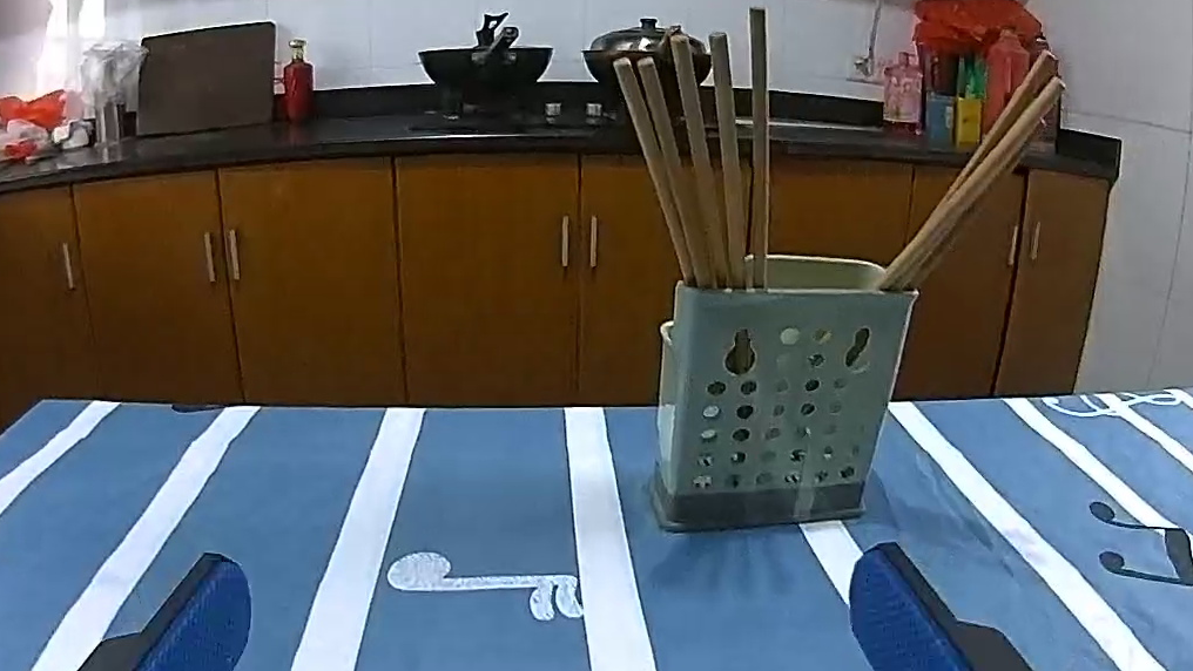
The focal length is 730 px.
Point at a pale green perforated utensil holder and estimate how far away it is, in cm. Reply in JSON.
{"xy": [777, 383], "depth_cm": 36.6}
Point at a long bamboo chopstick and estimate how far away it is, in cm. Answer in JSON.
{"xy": [647, 70], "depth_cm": 27.3}
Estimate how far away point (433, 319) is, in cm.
153.4
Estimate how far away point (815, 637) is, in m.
0.309
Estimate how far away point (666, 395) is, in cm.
39.7
